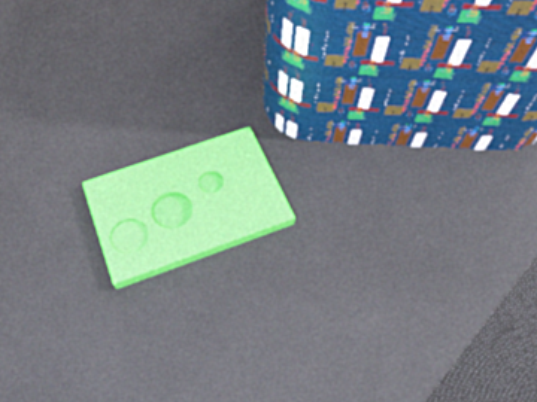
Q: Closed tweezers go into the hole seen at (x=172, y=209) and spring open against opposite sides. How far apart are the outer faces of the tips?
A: ~3.9 cm
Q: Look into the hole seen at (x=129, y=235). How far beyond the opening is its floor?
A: ~0.4 cm
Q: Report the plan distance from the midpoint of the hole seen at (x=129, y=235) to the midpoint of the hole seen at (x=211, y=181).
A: ~9.4 cm
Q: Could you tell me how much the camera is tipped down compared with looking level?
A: ~62 degrees
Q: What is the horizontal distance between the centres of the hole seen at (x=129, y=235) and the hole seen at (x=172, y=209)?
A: ~4.7 cm
